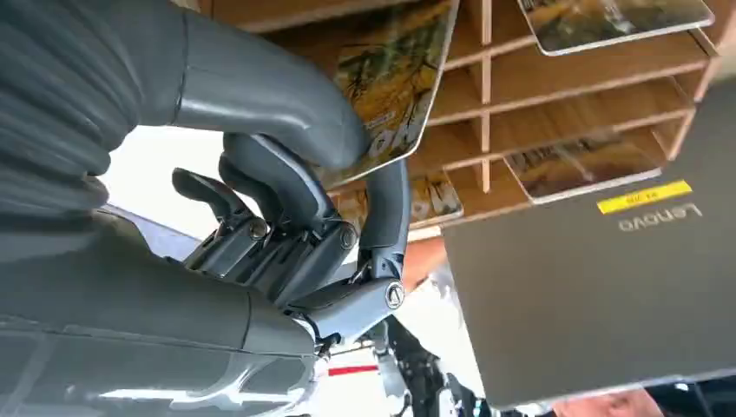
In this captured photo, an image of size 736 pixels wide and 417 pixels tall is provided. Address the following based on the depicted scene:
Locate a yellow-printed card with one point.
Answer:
(399, 82)

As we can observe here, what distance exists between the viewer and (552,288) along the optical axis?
305mm

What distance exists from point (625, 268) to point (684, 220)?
6.5 centimetres

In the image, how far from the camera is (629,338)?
26.7cm

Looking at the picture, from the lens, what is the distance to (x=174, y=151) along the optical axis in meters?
0.309

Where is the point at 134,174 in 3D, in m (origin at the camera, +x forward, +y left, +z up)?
(0.326, 0.205, 0.033)

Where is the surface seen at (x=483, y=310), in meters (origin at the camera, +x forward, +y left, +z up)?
(0.313, -0.095, -0.083)

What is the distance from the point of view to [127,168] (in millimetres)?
316

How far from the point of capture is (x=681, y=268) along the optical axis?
282 mm

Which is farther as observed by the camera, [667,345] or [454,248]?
[454,248]

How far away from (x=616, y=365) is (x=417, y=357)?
6.156 feet

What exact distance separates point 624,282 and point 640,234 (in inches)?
1.88

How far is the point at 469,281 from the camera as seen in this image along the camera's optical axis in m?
0.332

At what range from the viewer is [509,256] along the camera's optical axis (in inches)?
13.08

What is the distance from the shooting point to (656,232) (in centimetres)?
30.3
